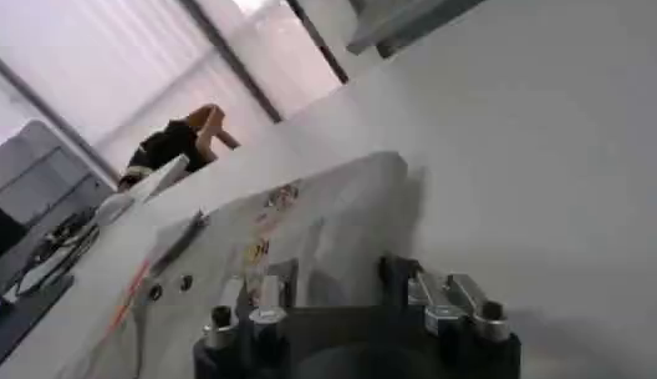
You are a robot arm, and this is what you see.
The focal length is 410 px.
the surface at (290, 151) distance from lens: 51 cm
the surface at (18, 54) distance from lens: 218 cm
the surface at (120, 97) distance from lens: 219 cm
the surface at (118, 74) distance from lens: 210 cm
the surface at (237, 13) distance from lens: 174 cm
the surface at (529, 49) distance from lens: 33 cm
